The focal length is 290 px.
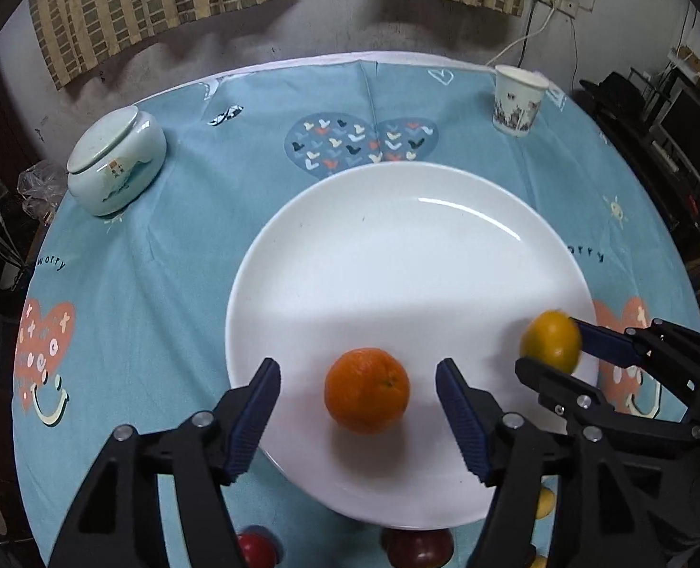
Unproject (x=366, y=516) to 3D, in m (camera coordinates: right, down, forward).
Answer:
(0.008, 0.120, 0.115)

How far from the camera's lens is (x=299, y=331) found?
0.19 meters

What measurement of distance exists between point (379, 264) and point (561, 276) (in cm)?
14.6

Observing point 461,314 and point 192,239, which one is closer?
point 461,314

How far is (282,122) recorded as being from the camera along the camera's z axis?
0.30 m

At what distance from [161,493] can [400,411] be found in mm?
184

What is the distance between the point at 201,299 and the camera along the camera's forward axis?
0.20m

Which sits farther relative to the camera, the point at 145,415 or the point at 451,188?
the point at 451,188

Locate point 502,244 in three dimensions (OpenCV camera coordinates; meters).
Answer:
(0.122, -0.032, 0.211)

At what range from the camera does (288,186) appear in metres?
0.25

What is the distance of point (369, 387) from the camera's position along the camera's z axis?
0.13 m

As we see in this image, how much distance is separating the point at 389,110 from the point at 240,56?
0.75 meters

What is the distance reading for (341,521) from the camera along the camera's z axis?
0.450ft

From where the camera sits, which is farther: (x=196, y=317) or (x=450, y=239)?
(x=450, y=239)

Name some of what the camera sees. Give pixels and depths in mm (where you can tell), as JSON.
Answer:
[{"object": "plate", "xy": [405, 251], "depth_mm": 215}, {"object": "cup", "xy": [519, 101], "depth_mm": 254}, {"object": "jar", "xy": [115, 170]}, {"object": "orange", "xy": [367, 390], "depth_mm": 131}, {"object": "bench", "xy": [176, 289], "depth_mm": 204}]

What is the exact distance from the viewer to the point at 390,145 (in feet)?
0.91

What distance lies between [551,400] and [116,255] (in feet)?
1.16

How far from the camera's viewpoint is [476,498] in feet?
0.41
